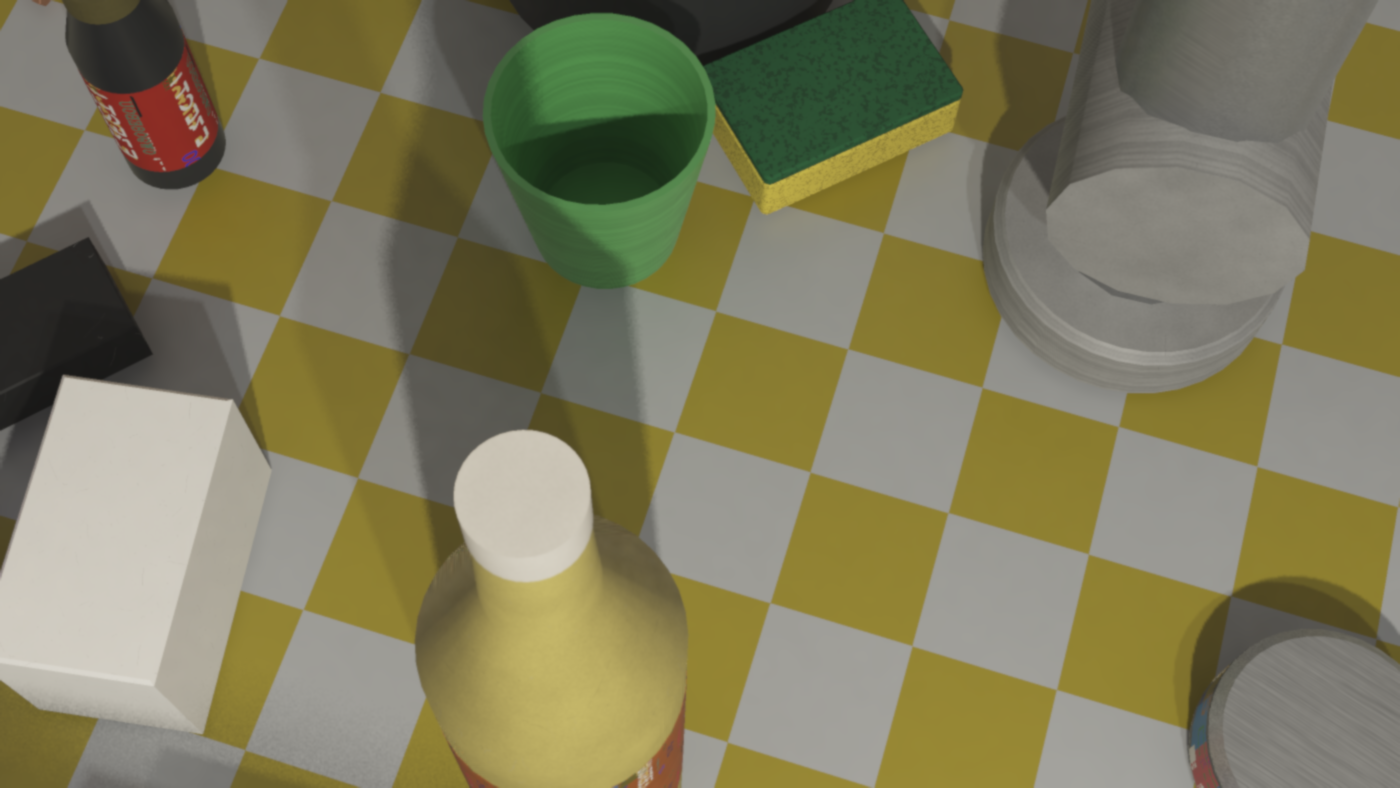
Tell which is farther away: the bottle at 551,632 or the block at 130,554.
the block
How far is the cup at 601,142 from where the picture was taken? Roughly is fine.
30 inches
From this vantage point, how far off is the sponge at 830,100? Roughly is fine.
30 inches
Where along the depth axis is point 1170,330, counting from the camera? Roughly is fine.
28 inches
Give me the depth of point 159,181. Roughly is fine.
30 inches
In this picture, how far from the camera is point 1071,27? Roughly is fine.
32 inches
